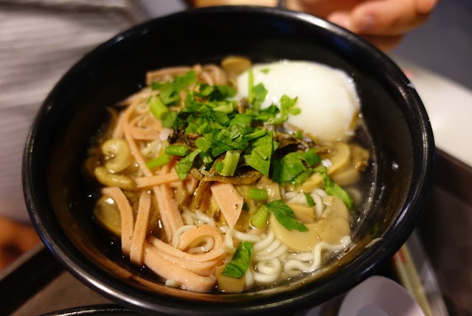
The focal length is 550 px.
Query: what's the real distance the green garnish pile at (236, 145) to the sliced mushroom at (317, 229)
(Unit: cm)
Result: Approx. 5.1 centimeters.
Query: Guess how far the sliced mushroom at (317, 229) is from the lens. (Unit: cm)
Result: Approx. 24.2 centimeters.
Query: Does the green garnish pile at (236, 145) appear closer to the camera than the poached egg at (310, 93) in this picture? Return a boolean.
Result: True
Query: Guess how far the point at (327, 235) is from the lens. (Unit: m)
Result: Approx. 0.240 meters.
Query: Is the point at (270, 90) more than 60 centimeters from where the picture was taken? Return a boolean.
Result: False
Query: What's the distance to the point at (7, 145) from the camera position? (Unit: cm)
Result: Approx. 35.4 centimeters.
